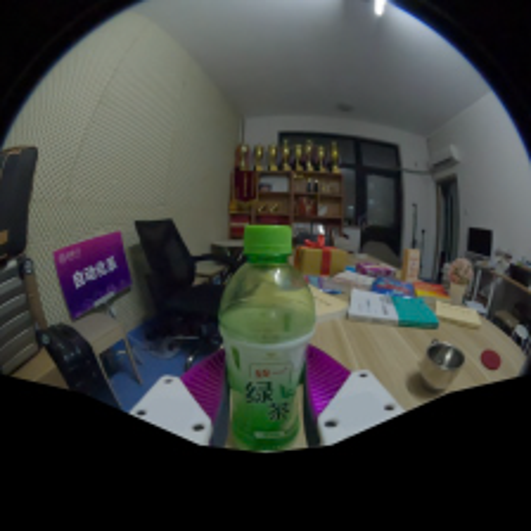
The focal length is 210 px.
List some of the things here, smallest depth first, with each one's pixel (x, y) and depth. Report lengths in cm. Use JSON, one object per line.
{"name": "teal book", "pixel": [411, 311], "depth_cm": 44.6}
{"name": "white book", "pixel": [368, 306], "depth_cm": 50.0}
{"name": "yellow gift box", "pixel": [309, 259], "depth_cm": 83.1}
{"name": "black office chair", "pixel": [188, 309], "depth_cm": 118.1}
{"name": "wooden bookshelf", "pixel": [273, 197], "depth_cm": 325.2}

